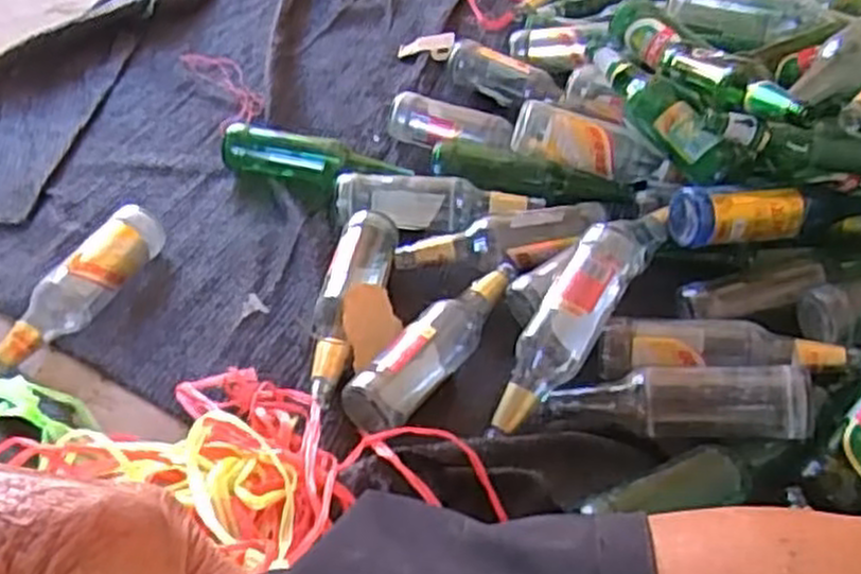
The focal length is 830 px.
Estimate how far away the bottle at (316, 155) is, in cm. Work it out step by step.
Endpoints: (221, 140), (411, 172)
Physical span ≈ 26.6 cm
Apparent span = √((411 - 221)² + (172 - 140)²) = 193 px
Depth = focal length × physical span / apparent span = 830 × 26.6 / 193 = 114.4 cm
